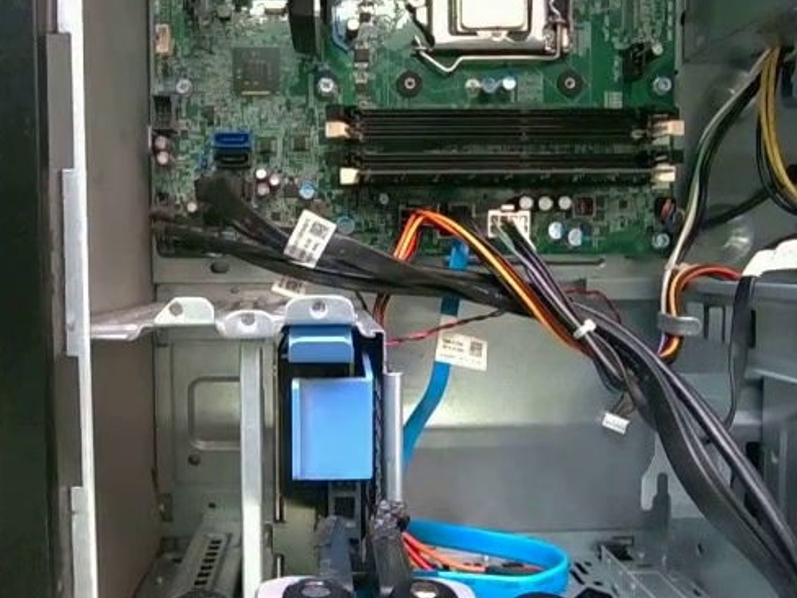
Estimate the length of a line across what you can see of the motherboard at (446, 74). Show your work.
Physical size: about 24.3 cm
Edges: (152, 74), (673, 74)
Size in pixels = 673 - 152 = 521 px
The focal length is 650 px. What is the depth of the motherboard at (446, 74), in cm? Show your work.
Distance = focal length * physical size / size in pixels = 650 * 24.3 / 521 = 30.3 cm
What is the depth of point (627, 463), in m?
0.328
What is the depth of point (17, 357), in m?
0.148
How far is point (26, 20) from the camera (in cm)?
14.4
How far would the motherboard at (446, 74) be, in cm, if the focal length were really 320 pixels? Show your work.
Distance = focal length * physical size / size in pixels = 320 * 24.3 / 521 = 14.9 cm
